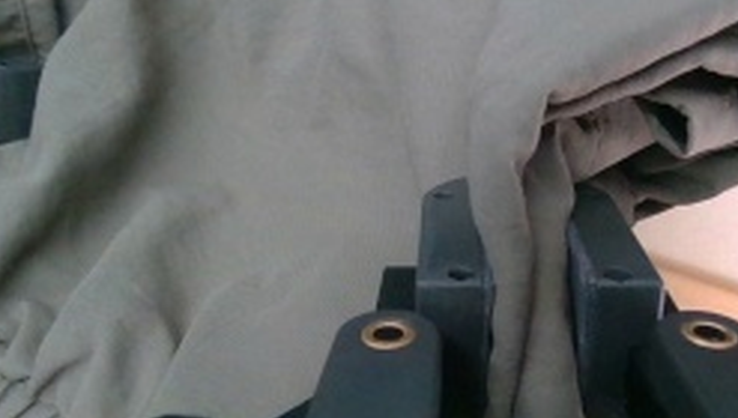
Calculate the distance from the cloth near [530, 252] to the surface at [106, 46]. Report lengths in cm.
13.9 cm

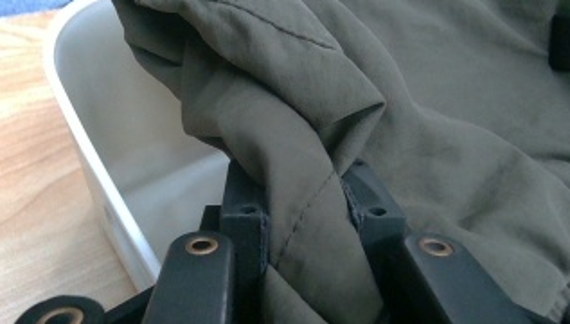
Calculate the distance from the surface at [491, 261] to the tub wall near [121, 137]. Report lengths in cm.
15.8 cm

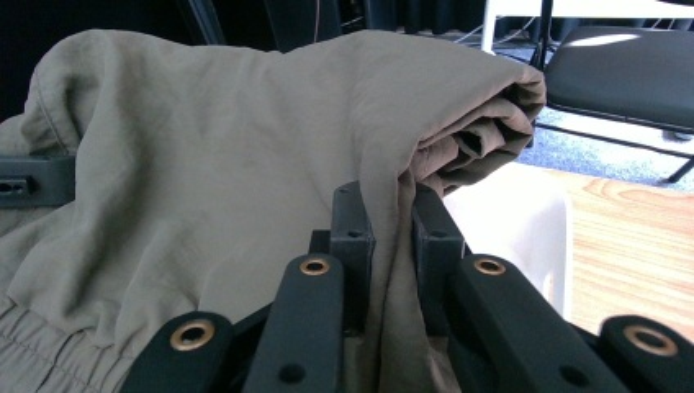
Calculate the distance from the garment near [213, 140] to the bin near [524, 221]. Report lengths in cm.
23.9 cm

